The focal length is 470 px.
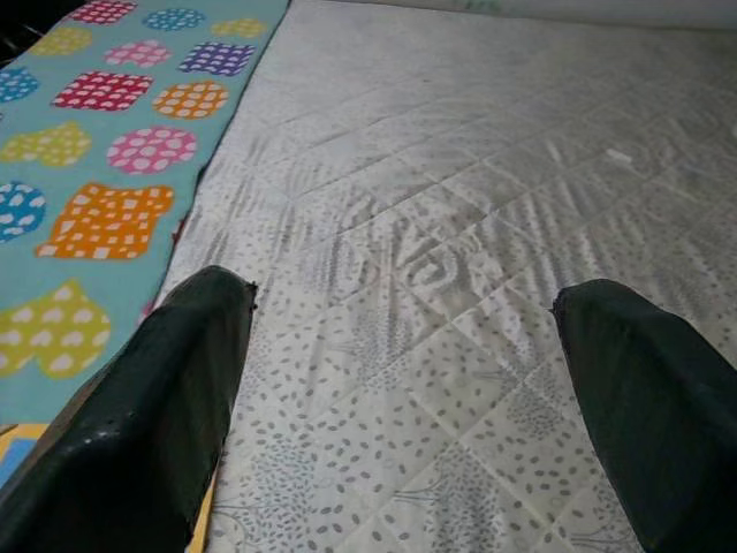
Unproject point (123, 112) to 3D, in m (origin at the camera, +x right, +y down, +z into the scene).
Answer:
(-0.393, -0.258, 0.760)

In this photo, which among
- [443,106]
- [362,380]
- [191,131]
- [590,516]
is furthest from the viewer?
[443,106]

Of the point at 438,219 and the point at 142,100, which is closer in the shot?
the point at 438,219

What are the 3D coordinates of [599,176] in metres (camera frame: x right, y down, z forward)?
(0.354, -0.146, 0.722)

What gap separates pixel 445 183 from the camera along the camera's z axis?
2.242 ft

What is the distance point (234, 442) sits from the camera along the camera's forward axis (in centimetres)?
40.6

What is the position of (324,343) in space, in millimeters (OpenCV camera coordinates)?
(-44, 72, 479)

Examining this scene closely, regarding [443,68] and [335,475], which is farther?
[443,68]

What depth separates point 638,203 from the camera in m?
0.681

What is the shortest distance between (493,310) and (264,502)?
0.301 meters

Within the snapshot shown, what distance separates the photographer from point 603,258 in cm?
59.3

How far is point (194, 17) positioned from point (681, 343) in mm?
1196

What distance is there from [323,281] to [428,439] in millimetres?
211

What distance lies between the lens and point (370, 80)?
35.37 inches

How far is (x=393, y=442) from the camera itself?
41.1 centimetres

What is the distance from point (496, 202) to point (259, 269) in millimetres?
339

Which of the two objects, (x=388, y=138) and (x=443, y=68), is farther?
(x=443, y=68)

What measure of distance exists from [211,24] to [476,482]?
1036 mm

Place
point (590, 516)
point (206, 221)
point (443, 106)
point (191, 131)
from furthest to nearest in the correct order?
point (443, 106)
point (191, 131)
point (206, 221)
point (590, 516)

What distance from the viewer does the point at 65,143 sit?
694mm

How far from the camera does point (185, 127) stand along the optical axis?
2.431 feet

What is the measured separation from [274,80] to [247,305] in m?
0.873

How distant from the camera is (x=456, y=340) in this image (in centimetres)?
49.1
